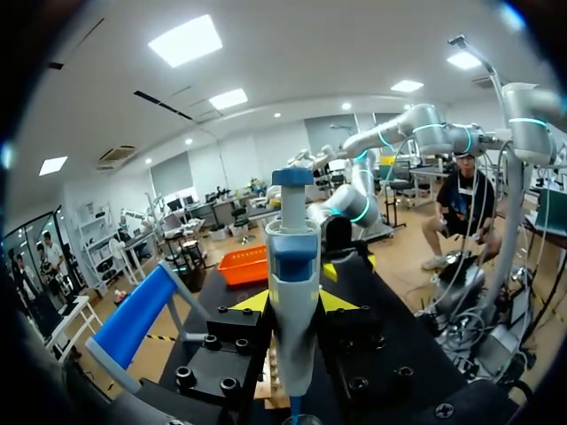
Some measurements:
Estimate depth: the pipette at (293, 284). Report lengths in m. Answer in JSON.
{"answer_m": 0.08}
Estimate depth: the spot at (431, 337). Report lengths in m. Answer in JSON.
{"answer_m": 0.28}
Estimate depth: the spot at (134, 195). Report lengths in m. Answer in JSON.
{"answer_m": 4.05}
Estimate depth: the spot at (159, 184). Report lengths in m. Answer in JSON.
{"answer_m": 4.94}
